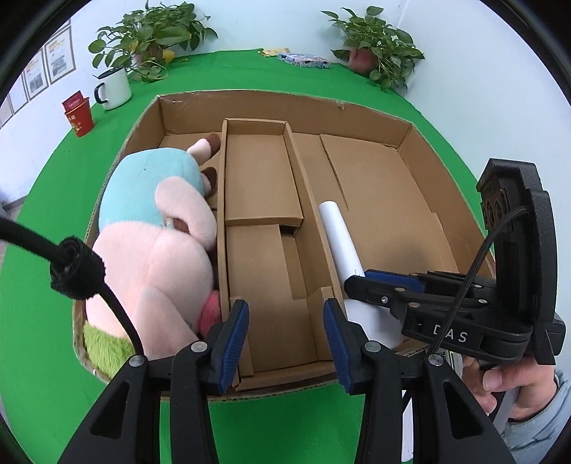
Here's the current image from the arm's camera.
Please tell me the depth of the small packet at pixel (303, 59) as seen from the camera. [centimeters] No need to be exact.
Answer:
58 centimetres
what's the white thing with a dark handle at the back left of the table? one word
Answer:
mug
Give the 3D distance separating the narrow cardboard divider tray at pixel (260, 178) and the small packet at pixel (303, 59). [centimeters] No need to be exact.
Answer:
73 centimetres
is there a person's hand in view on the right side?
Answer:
yes, at the lower right
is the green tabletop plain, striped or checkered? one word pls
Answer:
plain
